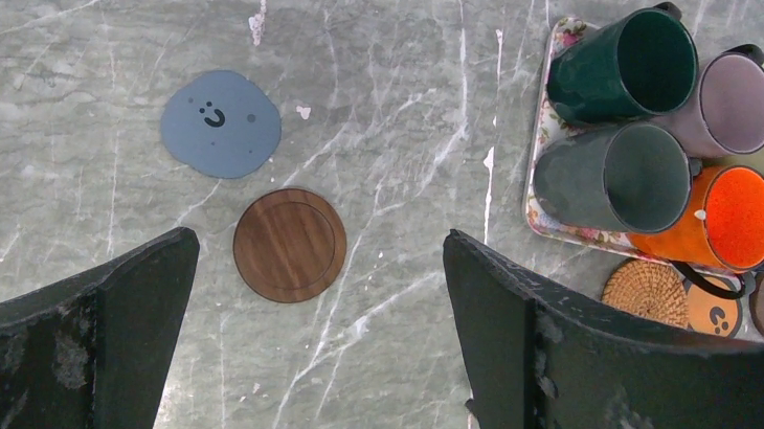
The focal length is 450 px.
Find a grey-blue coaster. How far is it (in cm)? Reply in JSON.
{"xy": [221, 119], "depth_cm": 35.4}
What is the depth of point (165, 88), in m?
0.34
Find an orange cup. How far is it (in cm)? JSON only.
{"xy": [723, 234], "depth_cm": 38.1}
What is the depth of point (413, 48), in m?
0.40
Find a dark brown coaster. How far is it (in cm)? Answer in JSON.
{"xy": [289, 243], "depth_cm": 35.9}
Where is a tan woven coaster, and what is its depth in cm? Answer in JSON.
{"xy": [643, 290], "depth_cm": 45.2}
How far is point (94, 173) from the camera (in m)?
0.33
